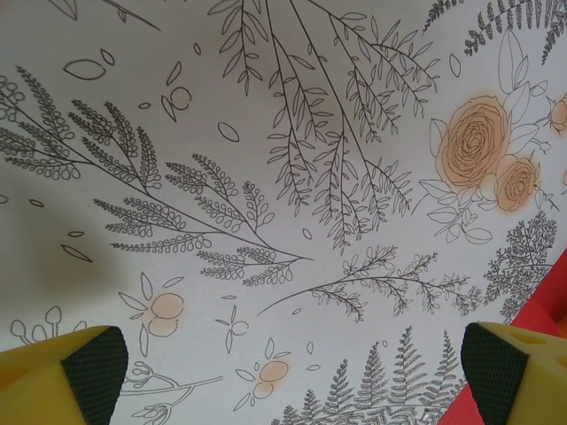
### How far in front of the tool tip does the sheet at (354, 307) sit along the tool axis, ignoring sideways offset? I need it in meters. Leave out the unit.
0.049

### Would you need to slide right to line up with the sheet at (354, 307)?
Yes.

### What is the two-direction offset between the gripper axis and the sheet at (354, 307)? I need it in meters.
right by 0.028, down by 0.032

